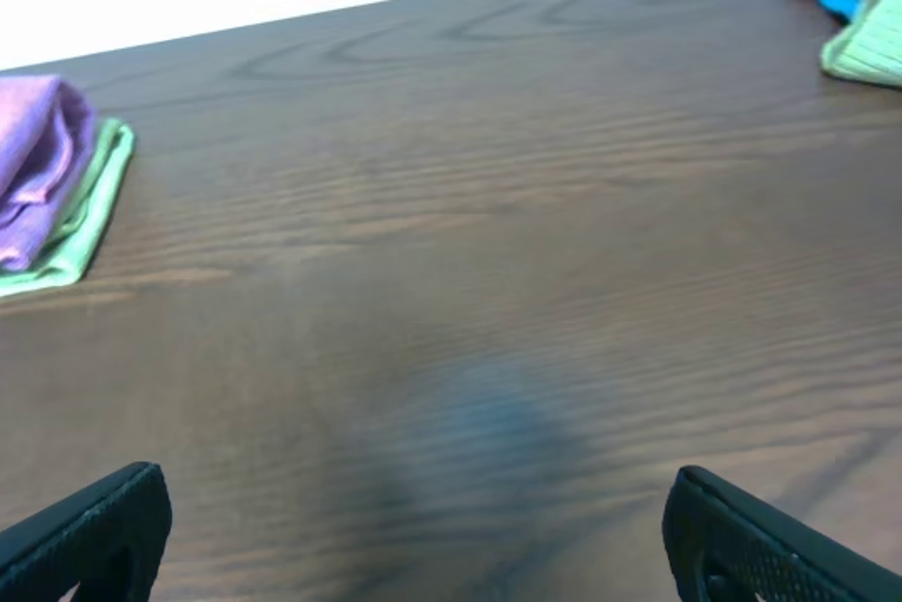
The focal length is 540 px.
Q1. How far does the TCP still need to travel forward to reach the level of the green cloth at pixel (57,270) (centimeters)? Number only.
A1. 23.0

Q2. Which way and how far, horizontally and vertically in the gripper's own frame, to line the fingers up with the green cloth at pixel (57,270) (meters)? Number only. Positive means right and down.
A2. [-0.214, 0.054]

